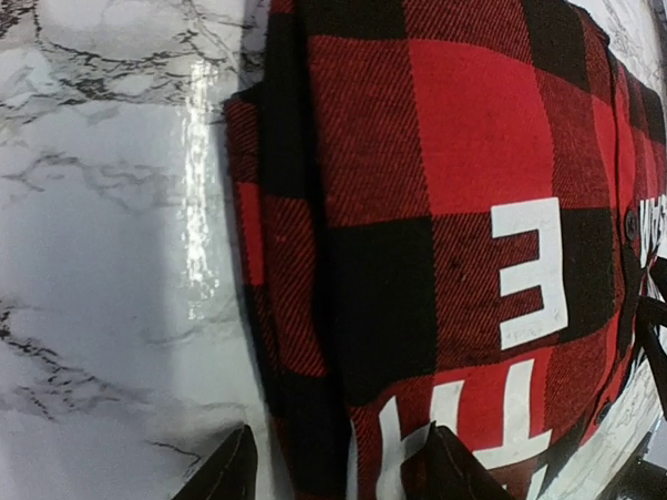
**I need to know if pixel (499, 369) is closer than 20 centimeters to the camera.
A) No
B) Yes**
B

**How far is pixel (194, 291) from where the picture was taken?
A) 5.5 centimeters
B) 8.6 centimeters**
B

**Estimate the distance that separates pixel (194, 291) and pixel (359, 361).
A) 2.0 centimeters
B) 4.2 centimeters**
B

